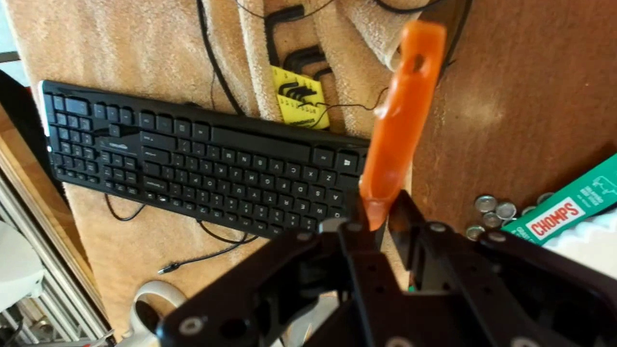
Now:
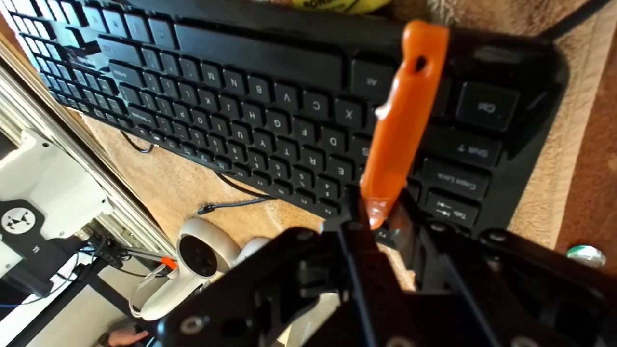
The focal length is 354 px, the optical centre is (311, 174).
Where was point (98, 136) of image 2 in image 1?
[76, 210]
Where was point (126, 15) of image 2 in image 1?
[175, 120]
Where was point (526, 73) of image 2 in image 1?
hidden
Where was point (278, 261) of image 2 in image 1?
on the gripper
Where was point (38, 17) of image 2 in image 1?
[87, 116]
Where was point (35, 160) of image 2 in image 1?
out of view
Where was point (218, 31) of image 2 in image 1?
[241, 132]
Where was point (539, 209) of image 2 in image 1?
hidden
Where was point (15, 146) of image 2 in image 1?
out of view
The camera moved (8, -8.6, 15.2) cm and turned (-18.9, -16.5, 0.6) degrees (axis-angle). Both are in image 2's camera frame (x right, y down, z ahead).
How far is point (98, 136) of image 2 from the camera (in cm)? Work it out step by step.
Match in image 1: (76, 210)
Lens distortion: small
Without the rotation = (76, 210) rotated by (18.9, 16.5, -0.6) degrees = (200, 96)
Parallax in x = 200 − 98 = 102 px
Pixels from centre = 200 − 311 = -111 px
Depth = (focal length × move right − pixels from centre × move ahead) / parallax = (354 × 8 − (-111) × 15.2) / 102 = (2832 − (-1687.2)) / 102 = 4519.2 / 102 = 44.3 cm
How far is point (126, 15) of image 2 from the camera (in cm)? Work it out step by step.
Match in image 1: (175, 120)
Lens distortion: small
Without the rotation = (175, 120) rotated by (18.9, 16.5, -0.6) degrees = (274, -2)
Parallax in x = 274 − 126 = 148 px
Pixels from centre = 274 − 311 = -37 px
Depth = (focal length × move right − pixels from centre × move ahead) / parallax = (354 × 8 − (-37) × 15.2) / 148 = (2832 − (-562.4)) / 148 = 3394.4 / 148 = 22.9 cm
